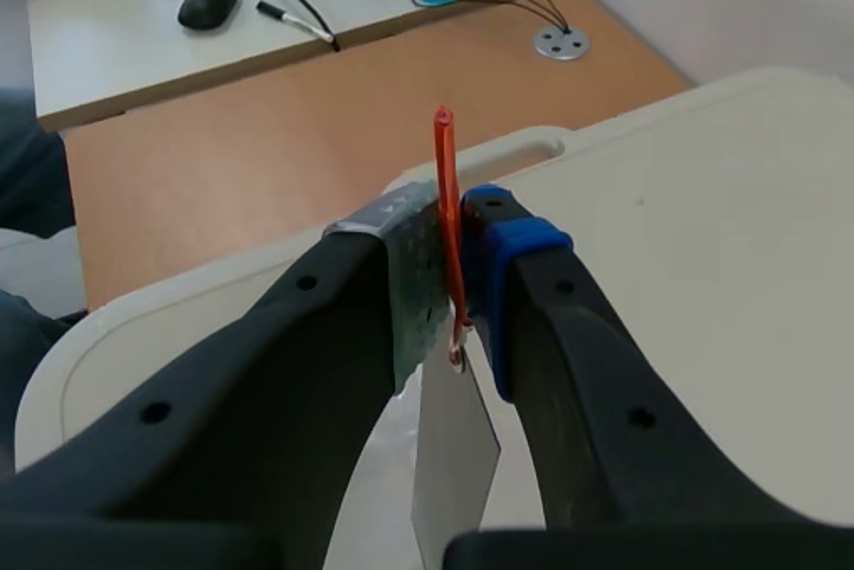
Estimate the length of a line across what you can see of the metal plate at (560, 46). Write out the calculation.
Actual size ~ 7.3 cm
Edges: (533, 40), (588, 47)
Size in pixels = sqrt((588 - 533)**2 + (47 - 40)**2) = 55 px
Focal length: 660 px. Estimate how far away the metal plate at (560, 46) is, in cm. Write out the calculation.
Distance from the camera = focal length * actual size / size in pixels = 660 * 7.3 / 55 = 87.6 cm
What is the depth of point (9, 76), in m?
1.865
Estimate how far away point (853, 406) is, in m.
0.313
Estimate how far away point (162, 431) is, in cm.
6.1
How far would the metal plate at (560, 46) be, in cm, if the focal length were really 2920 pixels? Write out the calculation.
Distance from the camera = focal length * actual size / size in pixels = 2920 * 7.3 / 55 = 387.6 cm
